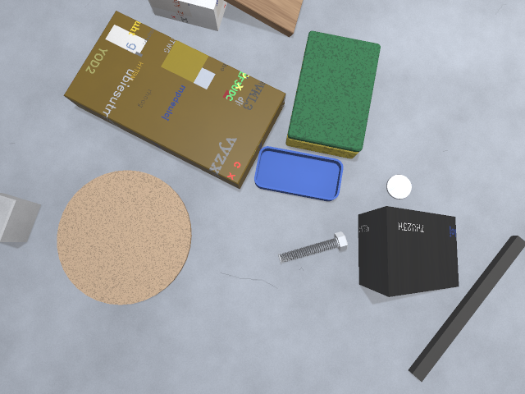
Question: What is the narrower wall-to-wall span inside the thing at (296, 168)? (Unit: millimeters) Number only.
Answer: 30

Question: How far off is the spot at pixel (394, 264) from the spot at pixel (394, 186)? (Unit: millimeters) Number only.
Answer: 86

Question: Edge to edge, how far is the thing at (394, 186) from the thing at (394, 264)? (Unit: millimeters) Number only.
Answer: 13

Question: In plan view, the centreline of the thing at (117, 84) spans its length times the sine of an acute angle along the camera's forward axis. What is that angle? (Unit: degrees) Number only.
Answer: 27

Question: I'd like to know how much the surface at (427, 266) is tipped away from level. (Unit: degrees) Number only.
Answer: 40

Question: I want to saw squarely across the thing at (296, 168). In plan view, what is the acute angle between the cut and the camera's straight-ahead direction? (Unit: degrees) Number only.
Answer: 11

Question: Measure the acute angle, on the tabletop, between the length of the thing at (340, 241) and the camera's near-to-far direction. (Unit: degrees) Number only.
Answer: 74

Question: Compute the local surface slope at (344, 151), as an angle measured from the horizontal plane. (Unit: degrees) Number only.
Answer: 89

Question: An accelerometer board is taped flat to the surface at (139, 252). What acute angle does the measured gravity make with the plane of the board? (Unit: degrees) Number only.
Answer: 90

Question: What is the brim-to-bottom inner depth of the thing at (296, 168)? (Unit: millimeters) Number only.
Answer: 8

